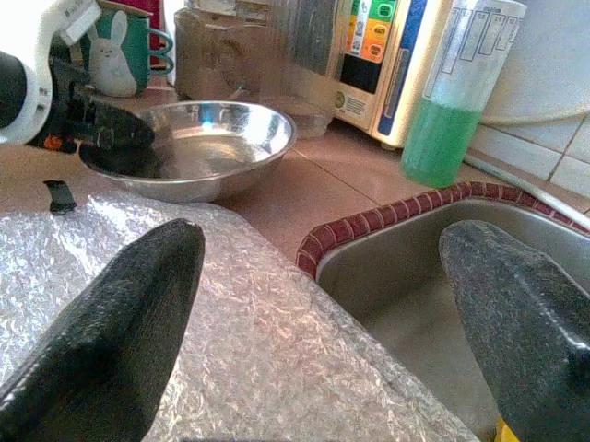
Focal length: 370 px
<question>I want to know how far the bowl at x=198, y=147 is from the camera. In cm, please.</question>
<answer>33.7 cm</answer>
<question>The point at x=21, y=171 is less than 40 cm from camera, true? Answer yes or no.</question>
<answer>Yes</answer>
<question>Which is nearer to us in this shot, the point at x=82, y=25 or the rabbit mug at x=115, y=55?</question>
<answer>The point at x=82, y=25</answer>
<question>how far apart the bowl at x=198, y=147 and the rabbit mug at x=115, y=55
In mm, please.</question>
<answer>202 mm</answer>
